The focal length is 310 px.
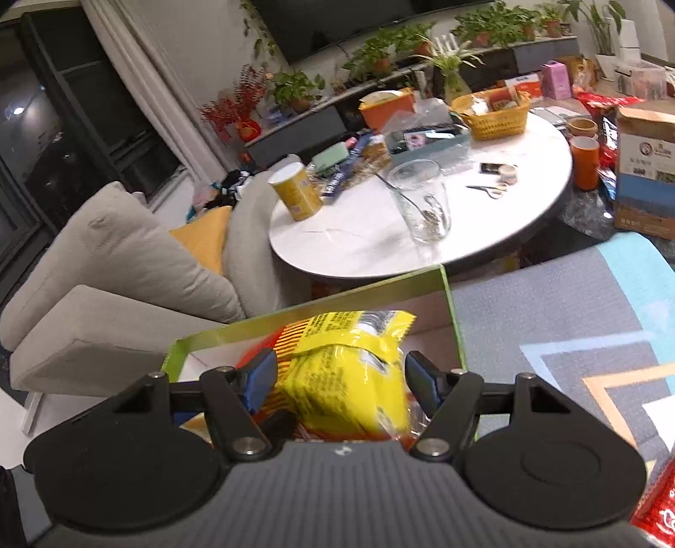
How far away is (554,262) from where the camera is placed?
0.24 meters

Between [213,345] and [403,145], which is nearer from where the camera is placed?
[213,345]

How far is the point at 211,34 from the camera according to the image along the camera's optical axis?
1.56 m

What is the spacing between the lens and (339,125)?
76.00 inches

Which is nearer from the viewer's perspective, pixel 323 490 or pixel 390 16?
pixel 323 490

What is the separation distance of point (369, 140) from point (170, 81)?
1.82 m

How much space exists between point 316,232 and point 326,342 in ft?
1.78

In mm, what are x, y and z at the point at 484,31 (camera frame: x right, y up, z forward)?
(975, 1691, 1458)

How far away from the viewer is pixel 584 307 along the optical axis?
0.642 feet

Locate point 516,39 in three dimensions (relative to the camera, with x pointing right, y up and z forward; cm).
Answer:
(122.1, 167.1, 142.7)

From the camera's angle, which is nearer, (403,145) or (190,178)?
(403,145)

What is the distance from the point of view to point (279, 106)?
6.397 feet

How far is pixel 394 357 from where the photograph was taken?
133 millimetres

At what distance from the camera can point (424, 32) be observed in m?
1.53

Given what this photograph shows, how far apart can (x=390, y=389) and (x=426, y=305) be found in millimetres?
121

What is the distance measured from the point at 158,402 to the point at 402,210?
447mm

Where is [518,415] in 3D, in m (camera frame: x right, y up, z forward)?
(0.043, -0.033, 0.063)

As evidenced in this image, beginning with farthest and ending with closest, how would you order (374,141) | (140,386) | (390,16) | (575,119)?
1. (390,16)
2. (374,141)
3. (575,119)
4. (140,386)

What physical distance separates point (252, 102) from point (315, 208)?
5.468 ft

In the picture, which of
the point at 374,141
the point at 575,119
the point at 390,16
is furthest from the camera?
the point at 390,16

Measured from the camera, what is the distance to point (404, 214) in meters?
0.47

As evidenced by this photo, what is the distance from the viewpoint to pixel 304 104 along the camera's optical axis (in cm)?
187.1

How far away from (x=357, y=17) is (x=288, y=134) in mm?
982
